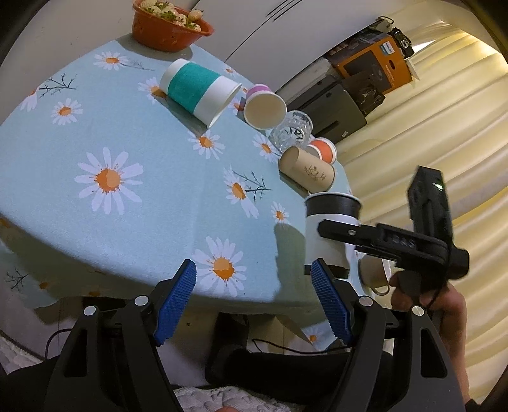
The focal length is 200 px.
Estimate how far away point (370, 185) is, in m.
1.067
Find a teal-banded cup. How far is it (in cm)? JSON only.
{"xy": [198, 90], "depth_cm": 19.1}
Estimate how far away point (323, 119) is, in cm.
115.3
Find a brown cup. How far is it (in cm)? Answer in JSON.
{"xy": [308, 171], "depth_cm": 31.3}
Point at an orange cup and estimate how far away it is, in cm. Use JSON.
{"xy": [323, 148], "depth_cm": 39.6}
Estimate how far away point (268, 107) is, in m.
0.307
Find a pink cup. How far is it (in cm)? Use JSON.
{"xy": [263, 106], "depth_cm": 30.3}
